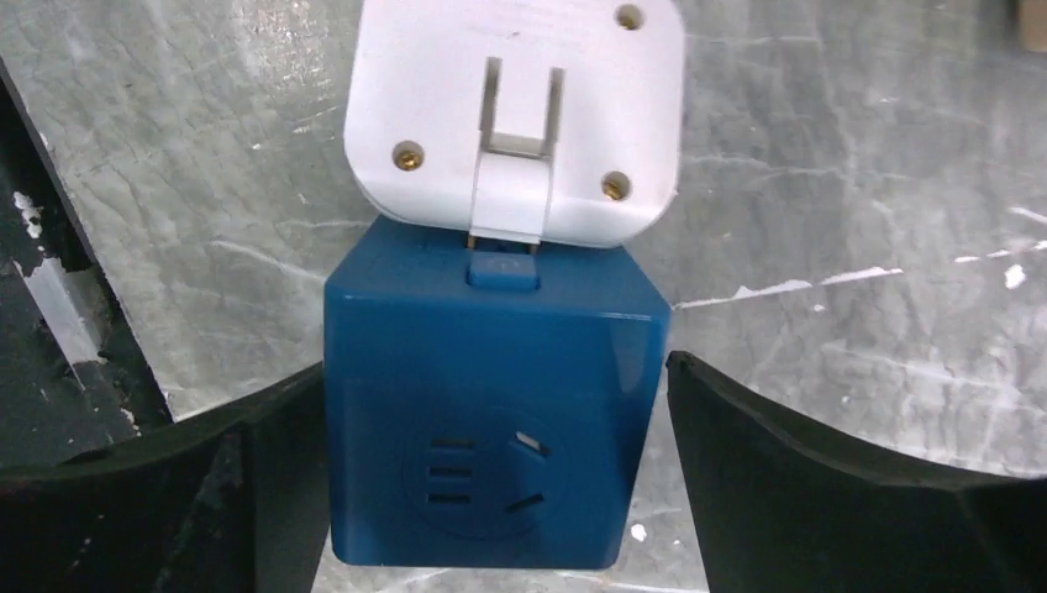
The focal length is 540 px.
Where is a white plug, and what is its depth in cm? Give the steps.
Location: (514, 114)
Opposite edges: (346, 123), (680, 123)
Apparent span = 680 - 346 = 334 px
Real span ≈ 6.5 cm
Depth = focal length × real span / apparent span = 540 × 6.5 / 334 = 10.5 cm
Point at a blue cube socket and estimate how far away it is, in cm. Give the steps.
Location: (495, 345)
Opposite edges: (327, 385), (647, 427)
Apparent span = √((647 - 327)² + (427 - 385)²) = 323 px
Real span ≈ 5.8 cm
Depth = focal length × real span / apparent span = 540 × 5.8 / 323 = 9.7 cm
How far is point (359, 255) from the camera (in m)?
0.100
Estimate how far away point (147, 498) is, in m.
0.067
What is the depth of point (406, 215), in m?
0.105
